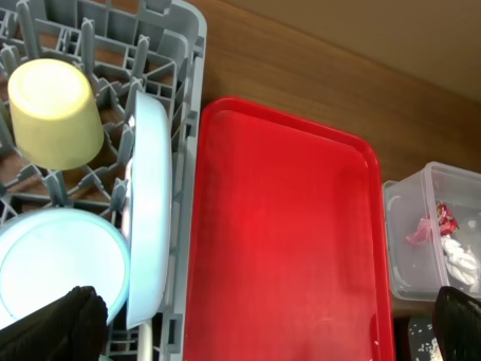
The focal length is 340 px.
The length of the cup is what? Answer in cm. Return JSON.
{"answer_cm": 10.0}
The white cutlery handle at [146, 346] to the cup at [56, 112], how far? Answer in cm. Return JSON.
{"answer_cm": 21.5}
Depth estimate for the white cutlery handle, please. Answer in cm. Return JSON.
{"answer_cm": 31.0}
